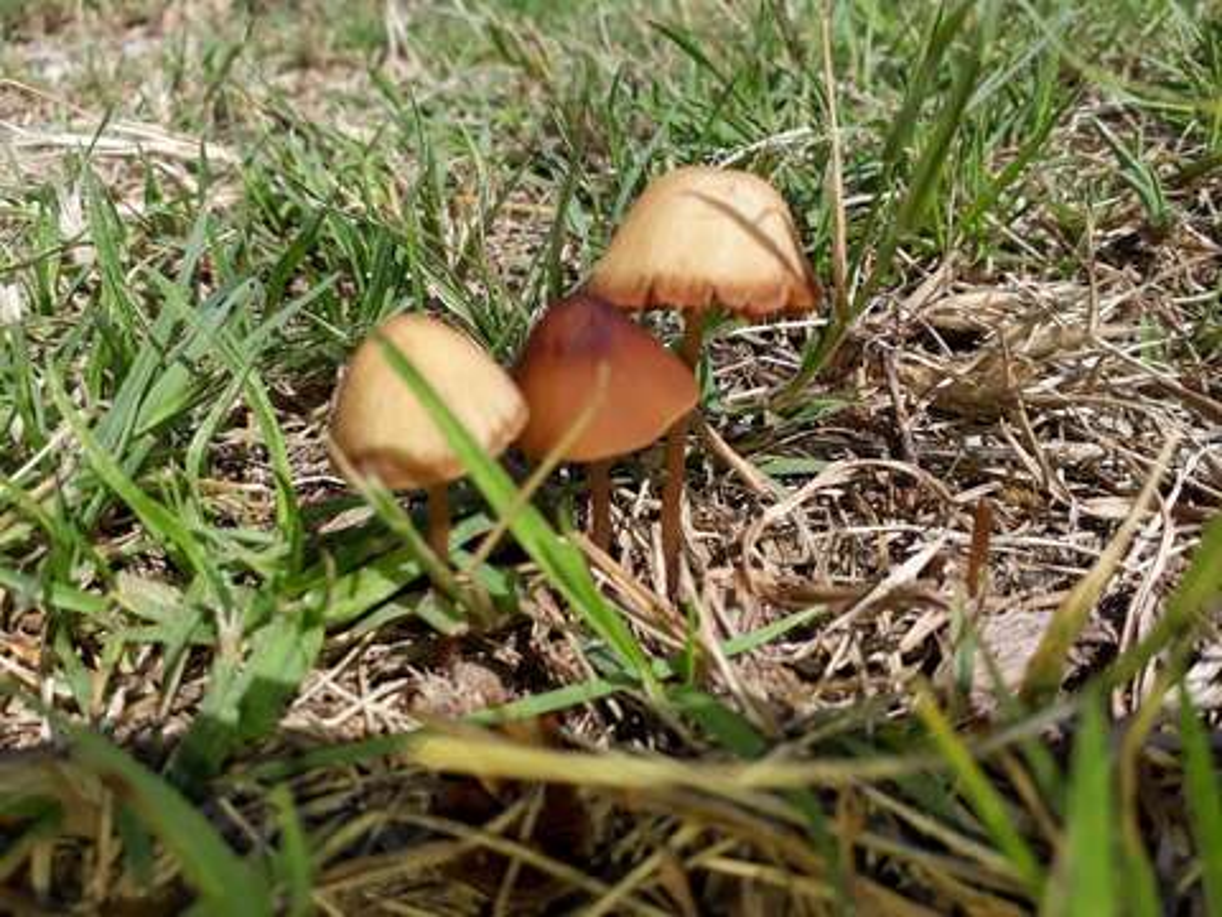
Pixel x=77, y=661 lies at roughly 20.5 cm from the camera.
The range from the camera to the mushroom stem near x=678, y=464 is 21.3 cm.
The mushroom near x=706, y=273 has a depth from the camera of 19.7 cm.
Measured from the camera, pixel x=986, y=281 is 26.6 cm away.
